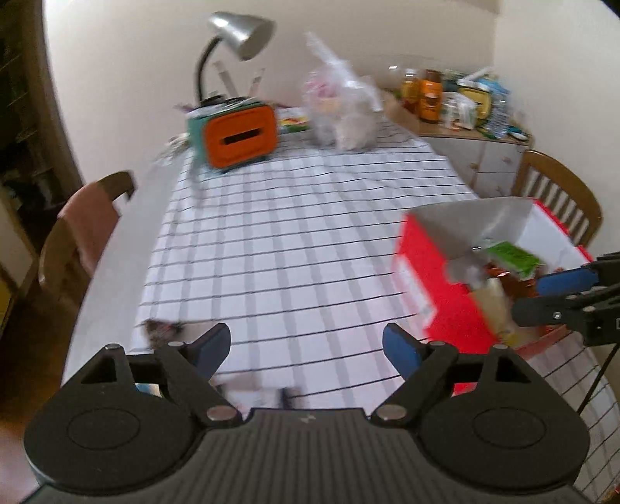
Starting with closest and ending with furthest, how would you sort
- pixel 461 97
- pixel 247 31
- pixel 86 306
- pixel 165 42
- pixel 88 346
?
pixel 88 346, pixel 86 306, pixel 247 31, pixel 165 42, pixel 461 97

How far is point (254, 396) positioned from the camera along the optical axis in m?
0.270

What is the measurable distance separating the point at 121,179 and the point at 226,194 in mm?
391

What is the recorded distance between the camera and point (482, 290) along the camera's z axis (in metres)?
0.306

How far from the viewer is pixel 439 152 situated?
2.759 feet

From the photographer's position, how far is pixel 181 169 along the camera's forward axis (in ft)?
2.228

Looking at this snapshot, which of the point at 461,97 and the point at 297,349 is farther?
the point at 461,97

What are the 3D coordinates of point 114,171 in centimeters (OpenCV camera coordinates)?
(-79.9, -36.0, 96.7)

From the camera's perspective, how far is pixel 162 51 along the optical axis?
71.7 centimetres

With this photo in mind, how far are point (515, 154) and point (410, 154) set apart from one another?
59.0 centimetres

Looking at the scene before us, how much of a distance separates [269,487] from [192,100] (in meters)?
1.109

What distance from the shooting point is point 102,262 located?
1.443ft

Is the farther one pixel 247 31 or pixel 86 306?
pixel 247 31

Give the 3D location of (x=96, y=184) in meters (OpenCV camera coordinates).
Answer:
(-0.557, -0.195, 0.597)

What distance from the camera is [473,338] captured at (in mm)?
238

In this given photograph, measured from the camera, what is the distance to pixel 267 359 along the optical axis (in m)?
0.319

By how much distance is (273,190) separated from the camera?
580 millimetres

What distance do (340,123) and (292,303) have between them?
0.488m

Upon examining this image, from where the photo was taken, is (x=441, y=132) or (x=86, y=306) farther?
(x=441, y=132)

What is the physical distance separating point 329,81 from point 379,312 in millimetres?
524

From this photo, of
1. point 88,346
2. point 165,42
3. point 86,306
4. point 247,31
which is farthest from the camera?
point 165,42

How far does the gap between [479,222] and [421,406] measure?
411mm

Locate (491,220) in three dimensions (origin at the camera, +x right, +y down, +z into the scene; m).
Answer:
(0.290, -0.060, 0.388)
